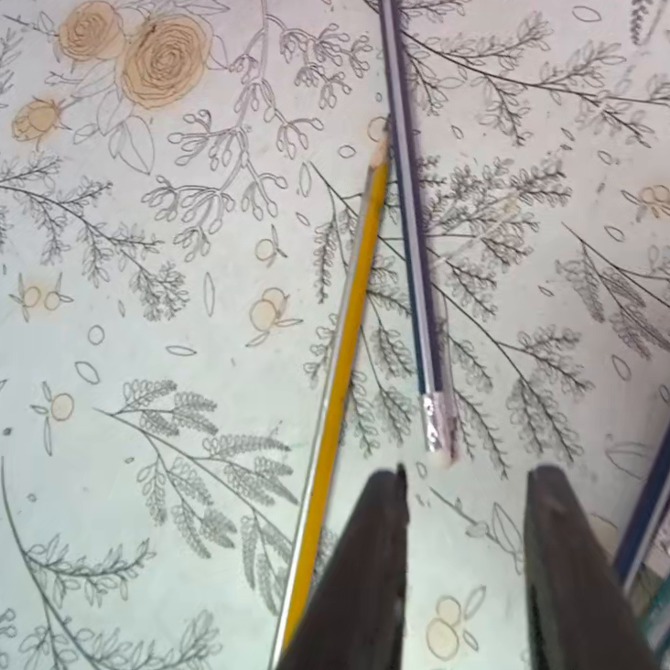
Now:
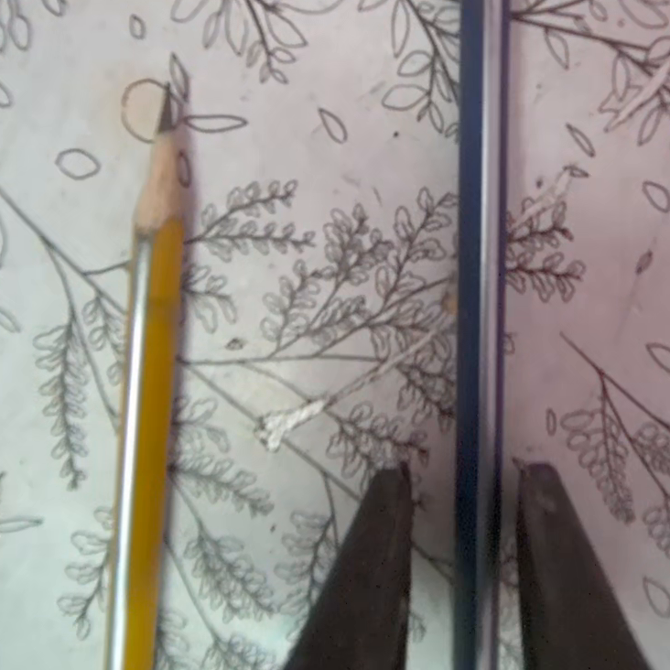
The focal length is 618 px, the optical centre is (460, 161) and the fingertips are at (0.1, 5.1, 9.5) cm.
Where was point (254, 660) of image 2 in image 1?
[399, 403]
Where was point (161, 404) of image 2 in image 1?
[368, 258]
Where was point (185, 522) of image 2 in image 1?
[372, 320]
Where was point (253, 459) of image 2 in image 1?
[408, 287]
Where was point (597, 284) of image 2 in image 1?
[578, 198]
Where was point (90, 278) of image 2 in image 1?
[344, 200]
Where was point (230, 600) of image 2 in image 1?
[390, 366]
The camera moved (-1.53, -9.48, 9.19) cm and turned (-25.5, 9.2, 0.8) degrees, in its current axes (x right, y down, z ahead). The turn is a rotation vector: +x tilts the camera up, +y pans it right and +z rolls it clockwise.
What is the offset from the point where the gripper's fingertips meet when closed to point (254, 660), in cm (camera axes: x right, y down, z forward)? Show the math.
Same point in image 1: (399, 403)
Lens distortion: small
Without the rotation = (399, 403) rotated by (25.5, -9.2, -0.8) degrees = (304, 120)
Shift in y = 120 - 660 = -540 px
Pixels from centre = 120 - 161 = -41 px
Depth = (focal length × move down - pixels from centre × move ahead) / shift = (618 × (-9.48) - (-41) × 9.19) / (-540) = (-5858.64 - (-376.79)) / (-540) = -5481.85 / (-540) = 10.2 cm
Right of the camera ≈ -3.4 cm
Down from the camera ≈ 7.7 cm
Offset = (right, down, depth) - fingertips = (-3.4, 7.7, 10.2) - (0.1, 5.1, 9.5) = (-3.5, 2.6, 0.7) cm
Is that point where the fingertips would close? no
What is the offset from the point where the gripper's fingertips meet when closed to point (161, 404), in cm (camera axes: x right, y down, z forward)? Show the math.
Same point in image 1: (368, 258)
Lens distortion: small
Without the rotation = (368, 258) rotated by (25.5, -9.2, -0.8) degrees = (256, -23)
Shift in y = -23 - 404 = -427 px
Pixels from centre = -23 - 161 = -184 px
Depth = (focal length × move down - pixels from centre × move ahead) / shift = (618 × (-9.48) - (-184) × 9.19) / (-427) = (-5858.64 - (-1690.96)) / (-427) = -4167.68 / (-427) = 9.8 cm
Right of the camera ≈ -4.7 cm
Down from the camera ≈ 3.6 cm
Offset = (right, down, depth) - fingertips = (-4.7, 3.6, 9.8) - (0.1, 5.1, 9.5) = (-4.8, -1.5, 0.3) cm
Is that point where the fingertips would close? maybe
